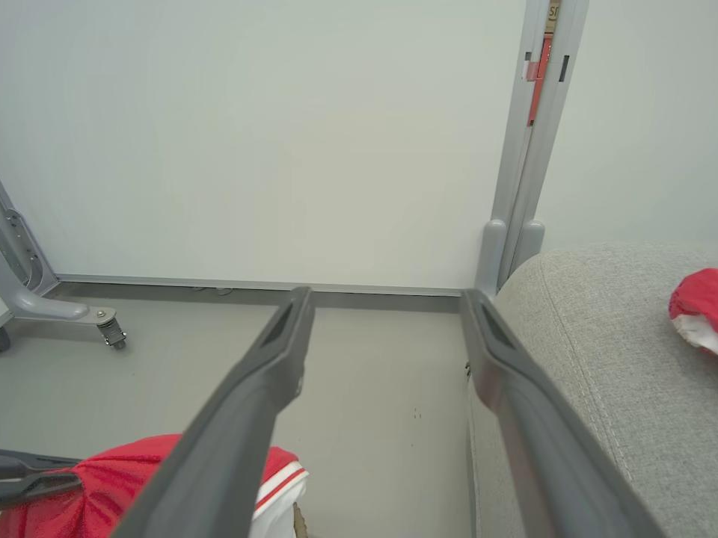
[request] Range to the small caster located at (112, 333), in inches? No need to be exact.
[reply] 28 inches
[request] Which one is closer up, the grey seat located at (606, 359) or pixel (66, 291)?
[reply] The grey seat located at (606, 359)
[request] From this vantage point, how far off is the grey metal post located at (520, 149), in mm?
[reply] 586 millimetres
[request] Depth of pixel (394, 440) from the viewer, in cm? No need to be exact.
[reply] 56 centimetres
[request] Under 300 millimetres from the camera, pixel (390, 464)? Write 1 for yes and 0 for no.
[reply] 0
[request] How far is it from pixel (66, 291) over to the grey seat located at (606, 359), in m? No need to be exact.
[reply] 1.08 metres
